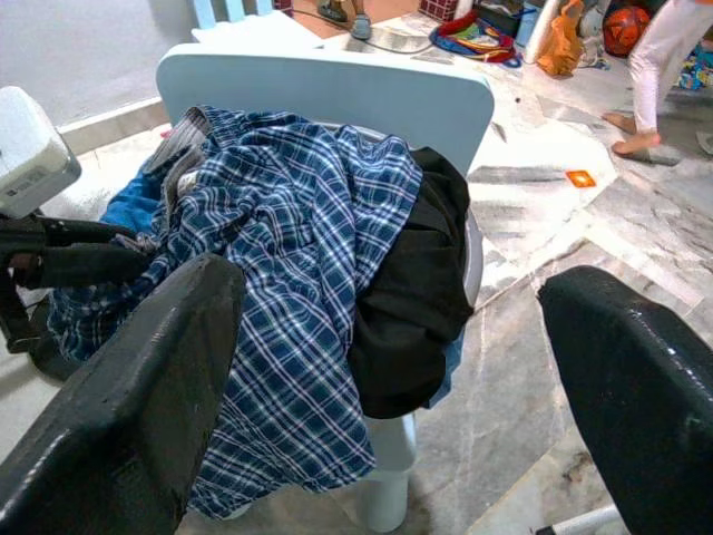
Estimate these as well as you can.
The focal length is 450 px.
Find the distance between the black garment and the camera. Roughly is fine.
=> 28 centimeters.
